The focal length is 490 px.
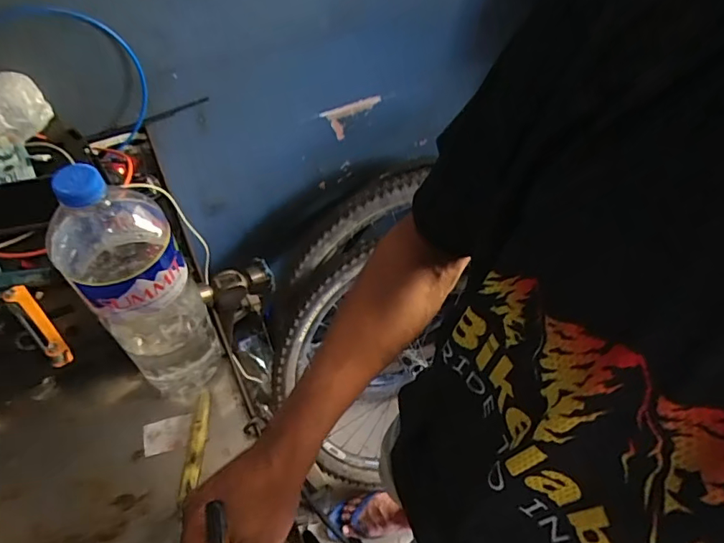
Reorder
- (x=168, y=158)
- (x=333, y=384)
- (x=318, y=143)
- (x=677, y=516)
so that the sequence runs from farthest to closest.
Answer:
(x=318, y=143) > (x=168, y=158) > (x=333, y=384) > (x=677, y=516)

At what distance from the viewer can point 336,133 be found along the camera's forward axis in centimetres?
101.4

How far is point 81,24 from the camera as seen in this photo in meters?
0.643

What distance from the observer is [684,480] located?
211mm

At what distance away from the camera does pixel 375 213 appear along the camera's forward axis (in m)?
1.048

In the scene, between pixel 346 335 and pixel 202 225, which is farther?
pixel 202 225

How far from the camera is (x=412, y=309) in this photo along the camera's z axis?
442mm

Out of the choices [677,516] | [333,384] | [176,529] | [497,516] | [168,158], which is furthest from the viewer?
[168,158]

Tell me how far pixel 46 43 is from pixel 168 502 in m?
0.619

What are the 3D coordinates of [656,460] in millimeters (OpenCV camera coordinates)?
(134, 86, 225)

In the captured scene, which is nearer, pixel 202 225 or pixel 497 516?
pixel 497 516

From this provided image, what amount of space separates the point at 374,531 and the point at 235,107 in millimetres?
1028

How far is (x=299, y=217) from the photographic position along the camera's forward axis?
115.4cm

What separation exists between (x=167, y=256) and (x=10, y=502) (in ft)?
1.103

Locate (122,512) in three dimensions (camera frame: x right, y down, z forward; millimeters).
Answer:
(-244, 245, 501)

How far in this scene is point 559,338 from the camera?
0.798 ft

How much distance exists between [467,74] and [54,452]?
38.55 inches

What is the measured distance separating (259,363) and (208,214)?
37.6 centimetres

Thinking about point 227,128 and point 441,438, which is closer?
point 441,438

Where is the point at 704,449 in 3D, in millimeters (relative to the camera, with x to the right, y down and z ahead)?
(140, 73, 202)

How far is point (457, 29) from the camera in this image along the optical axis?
36.72 inches

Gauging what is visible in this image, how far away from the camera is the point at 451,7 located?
2.882 ft

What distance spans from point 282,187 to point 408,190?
0.272 metres
